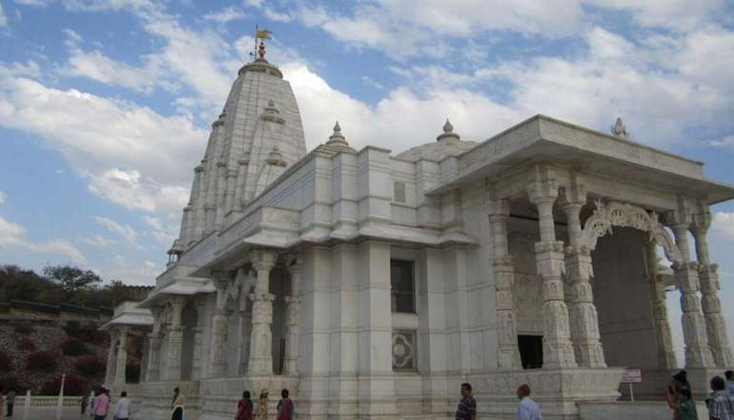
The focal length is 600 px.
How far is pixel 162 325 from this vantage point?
1046 inches

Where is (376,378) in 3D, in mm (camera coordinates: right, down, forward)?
(222, 4121, 14727)

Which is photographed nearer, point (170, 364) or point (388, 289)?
point (388, 289)

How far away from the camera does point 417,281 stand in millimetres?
16812

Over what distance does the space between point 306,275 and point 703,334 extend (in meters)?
10.9

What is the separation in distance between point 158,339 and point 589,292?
791 inches

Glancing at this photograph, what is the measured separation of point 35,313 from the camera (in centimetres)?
5603

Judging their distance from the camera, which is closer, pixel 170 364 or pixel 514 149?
pixel 514 149

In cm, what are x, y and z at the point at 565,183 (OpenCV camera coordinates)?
(489, -65, 1480)

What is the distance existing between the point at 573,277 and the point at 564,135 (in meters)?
3.37

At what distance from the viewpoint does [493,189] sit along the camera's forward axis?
16016mm

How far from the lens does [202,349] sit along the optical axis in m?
24.2

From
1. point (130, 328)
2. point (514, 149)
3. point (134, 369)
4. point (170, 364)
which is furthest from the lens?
point (134, 369)

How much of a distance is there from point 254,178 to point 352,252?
14005 mm

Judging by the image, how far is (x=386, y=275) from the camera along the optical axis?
15.7m

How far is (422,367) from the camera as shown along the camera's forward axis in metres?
16.1

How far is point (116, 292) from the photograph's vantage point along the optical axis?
64312 mm

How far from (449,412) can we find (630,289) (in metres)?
7.53

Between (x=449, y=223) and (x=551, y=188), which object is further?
(x=449, y=223)

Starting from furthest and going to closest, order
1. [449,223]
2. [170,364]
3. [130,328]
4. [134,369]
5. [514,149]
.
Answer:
[134,369], [130,328], [170,364], [449,223], [514,149]

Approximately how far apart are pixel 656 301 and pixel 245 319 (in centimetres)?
1264

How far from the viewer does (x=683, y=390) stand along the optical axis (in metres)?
8.44

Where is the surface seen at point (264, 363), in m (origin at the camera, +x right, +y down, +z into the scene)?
(-2.61, 3.89, 15.29)
